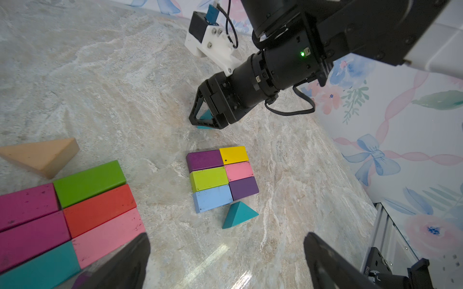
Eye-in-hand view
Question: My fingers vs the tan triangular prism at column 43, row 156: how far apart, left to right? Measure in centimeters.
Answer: 18.4 to the left

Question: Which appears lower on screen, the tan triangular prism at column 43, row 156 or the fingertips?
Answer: the fingertips

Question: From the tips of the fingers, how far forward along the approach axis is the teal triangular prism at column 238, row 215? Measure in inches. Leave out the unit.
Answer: 4.4

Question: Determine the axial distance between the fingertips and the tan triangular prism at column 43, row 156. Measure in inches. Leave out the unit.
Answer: 3.1

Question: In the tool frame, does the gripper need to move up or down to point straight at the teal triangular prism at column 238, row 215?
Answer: down

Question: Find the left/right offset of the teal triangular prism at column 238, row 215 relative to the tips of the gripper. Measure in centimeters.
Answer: 1.6 to the right

